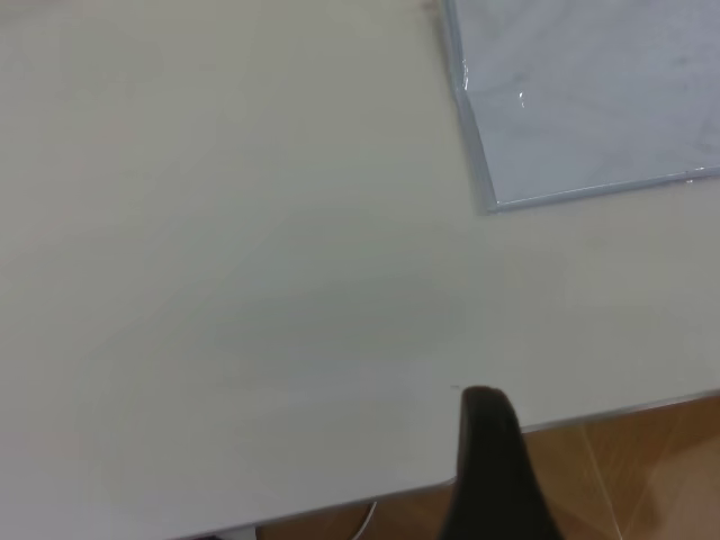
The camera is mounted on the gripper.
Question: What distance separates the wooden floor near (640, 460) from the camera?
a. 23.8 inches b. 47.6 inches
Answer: b

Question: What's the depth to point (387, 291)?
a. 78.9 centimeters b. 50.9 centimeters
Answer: b

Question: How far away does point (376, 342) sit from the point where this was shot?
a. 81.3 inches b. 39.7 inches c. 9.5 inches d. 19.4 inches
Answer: d

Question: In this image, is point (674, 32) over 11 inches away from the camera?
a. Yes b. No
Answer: a

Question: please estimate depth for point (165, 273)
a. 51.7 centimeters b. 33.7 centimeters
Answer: a

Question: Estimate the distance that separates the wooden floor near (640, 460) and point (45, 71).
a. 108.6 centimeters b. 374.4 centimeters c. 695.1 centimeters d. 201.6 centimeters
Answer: a

